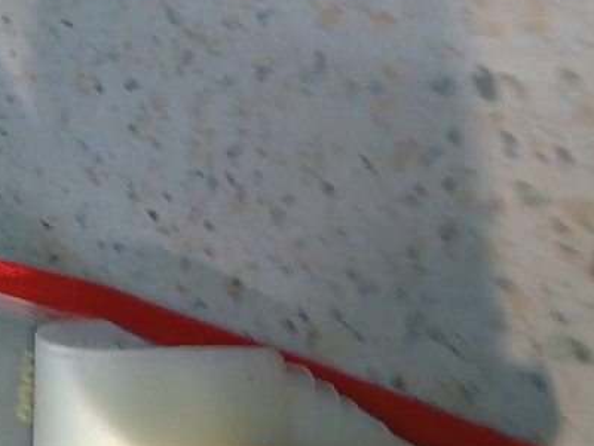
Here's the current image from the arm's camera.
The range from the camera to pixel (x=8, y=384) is 11 cm.
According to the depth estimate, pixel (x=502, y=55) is 9 cm from the camera.
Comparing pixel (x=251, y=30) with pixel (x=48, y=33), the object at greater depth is pixel (x=48, y=33).
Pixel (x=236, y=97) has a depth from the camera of 11 cm.
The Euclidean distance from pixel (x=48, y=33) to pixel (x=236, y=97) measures 5 cm.
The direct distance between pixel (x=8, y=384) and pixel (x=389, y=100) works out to 9 cm.
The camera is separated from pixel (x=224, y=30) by 11 cm.
